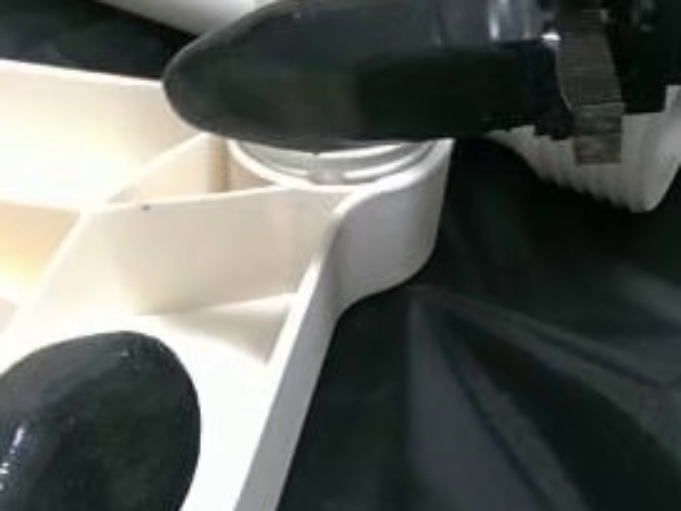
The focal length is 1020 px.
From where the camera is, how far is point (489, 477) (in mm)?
199

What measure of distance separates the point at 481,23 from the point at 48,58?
0.18m

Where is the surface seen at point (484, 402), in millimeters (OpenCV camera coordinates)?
(31, 32, 213)

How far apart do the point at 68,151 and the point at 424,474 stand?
11.7cm

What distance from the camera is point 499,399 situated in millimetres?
213

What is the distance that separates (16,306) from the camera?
20.4 cm

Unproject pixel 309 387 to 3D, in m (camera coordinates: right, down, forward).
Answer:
(-0.006, 0.027, 0.204)

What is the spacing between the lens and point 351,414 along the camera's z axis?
210 millimetres

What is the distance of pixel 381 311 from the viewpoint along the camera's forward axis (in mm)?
229

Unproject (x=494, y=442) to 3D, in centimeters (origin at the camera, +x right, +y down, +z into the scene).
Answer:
(3.2, 3.9, 20.5)

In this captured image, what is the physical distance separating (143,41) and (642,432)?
201 millimetres

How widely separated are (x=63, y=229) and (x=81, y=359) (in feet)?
0.43

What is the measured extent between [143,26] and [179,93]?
141 millimetres

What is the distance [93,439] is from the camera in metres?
0.08

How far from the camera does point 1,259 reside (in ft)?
0.72

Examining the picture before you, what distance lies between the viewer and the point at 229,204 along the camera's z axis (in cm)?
20.7

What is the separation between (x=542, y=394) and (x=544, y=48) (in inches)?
3.00

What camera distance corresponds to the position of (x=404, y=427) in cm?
20.8
